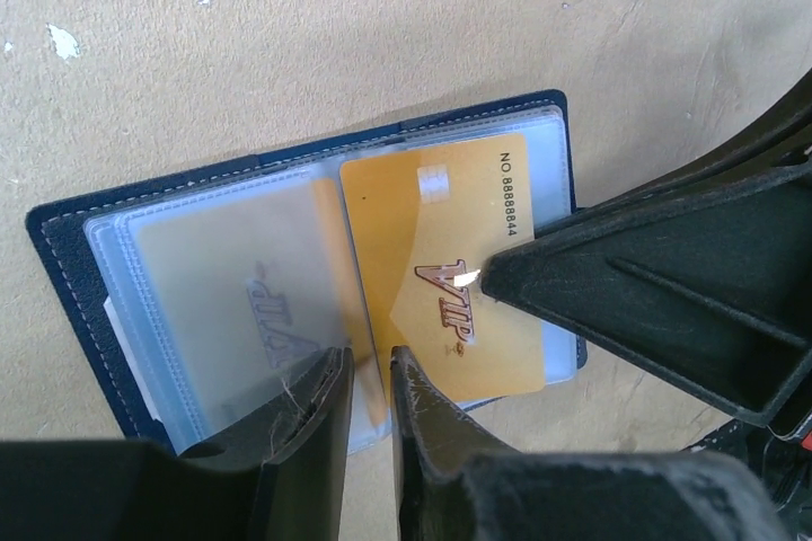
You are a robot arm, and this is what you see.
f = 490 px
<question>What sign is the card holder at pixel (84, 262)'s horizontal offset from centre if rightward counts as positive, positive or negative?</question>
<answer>negative</answer>
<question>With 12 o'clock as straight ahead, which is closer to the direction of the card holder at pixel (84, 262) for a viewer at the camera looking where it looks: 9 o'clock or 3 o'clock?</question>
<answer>9 o'clock</answer>
